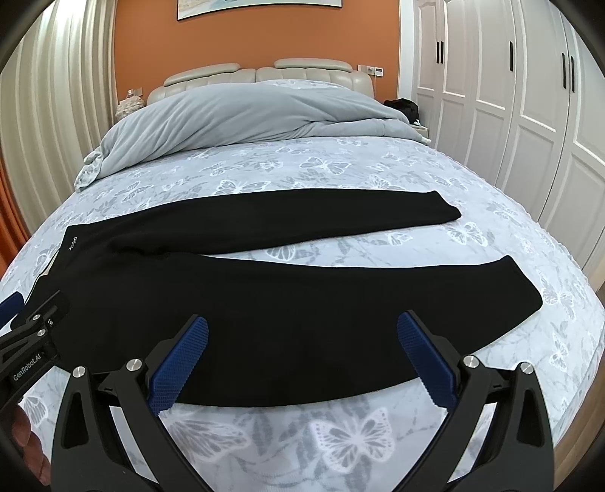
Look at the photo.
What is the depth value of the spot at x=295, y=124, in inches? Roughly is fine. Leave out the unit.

34

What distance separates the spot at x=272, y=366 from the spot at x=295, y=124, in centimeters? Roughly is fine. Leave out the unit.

91

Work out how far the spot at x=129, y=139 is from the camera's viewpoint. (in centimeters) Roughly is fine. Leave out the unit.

70

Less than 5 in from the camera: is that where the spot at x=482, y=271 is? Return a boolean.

false

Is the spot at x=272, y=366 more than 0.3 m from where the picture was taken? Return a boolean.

false

